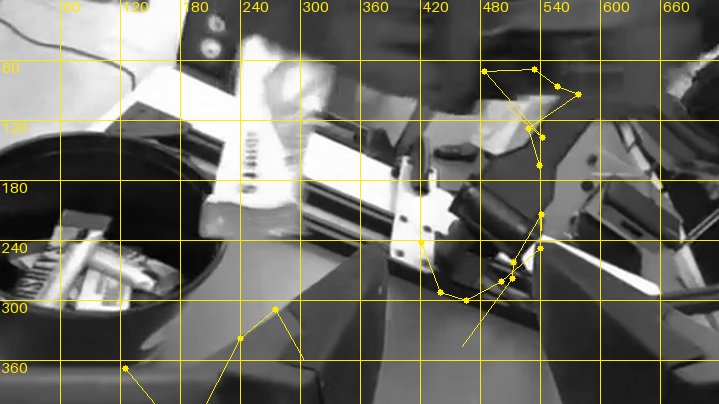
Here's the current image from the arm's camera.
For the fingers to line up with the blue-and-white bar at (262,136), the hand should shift 6.1 cm to the left.
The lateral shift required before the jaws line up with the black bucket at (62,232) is 25.8 cm to the left.
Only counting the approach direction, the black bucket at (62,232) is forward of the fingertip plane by 21.8 cm.
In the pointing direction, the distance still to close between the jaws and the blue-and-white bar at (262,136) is 6.4 cm.
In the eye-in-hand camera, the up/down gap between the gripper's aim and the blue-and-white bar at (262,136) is 1.2 cm up.
